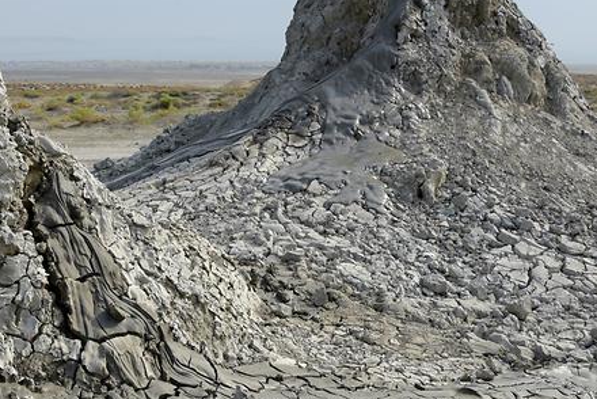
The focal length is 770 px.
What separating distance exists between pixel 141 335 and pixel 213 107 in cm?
2397

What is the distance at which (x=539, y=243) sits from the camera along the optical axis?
7.43 m

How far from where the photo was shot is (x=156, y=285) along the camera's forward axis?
4.53 m

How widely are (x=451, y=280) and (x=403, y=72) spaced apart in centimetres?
315

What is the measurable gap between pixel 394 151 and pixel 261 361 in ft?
13.3

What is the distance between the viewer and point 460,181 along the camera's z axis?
8.07 m

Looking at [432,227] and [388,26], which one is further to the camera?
[388,26]

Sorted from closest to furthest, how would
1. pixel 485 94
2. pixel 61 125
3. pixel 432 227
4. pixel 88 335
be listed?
pixel 88 335
pixel 432 227
pixel 485 94
pixel 61 125

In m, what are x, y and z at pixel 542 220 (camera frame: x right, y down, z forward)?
(2.34, 0.22, 7.75)

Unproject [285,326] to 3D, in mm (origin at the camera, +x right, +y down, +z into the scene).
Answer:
(-94, 910, 5482)

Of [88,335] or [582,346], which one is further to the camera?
[582,346]

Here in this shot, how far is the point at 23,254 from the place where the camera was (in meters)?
3.98

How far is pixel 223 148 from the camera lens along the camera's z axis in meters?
8.82

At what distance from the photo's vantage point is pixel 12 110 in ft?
15.0

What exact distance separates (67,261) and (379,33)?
20.1 ft

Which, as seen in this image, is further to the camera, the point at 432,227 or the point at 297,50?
the point at 297,50

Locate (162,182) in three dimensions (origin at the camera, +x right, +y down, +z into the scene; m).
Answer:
(-1.47, -0.18, 8.24)

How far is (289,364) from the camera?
491 cm

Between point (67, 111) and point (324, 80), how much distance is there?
1806 centimetres

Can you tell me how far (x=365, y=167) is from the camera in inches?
318

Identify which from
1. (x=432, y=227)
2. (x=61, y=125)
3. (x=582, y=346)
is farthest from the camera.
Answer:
(x=61, y=125)

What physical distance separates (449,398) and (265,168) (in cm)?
387

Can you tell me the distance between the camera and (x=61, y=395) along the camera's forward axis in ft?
12.4
